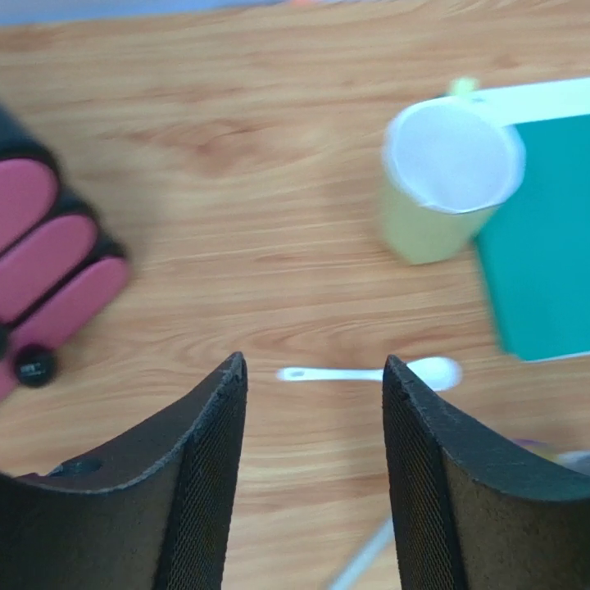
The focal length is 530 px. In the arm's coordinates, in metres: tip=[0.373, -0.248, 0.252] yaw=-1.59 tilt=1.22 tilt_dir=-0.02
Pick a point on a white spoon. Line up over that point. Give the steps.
White spoon: at (435, 369)
Going straight down, the gripper lands at: (309, 443)
Error right in the picture ≈ 0.092 m
Error up in the picture ≈ 0.053 m
Picture right, in the arm's axes = (cos(yaw), sin(yaw)) = (cos(-1.59), sin(-1.59)) = (-0.019, -1.000)
Picture up, in the arm's axes = (-sin(yaw), cos(yaw)) = (1.000, -0.019)
Move = error right · picture right + error up · picture up = 0.092 · (-0.019, -1.000) + 0.053 · (1.000, -0.019) = (0.051, -0.093) m
Goal = tip + move = (0.373, -0.248) + (0.051, -0.093) = (0.424, -0.341) m
Distance to move = √(0.051² + (-0.093)²) = 0.106 m
Lined up already (within 0.02 m)? 0.106 ≥ 0.02, so no
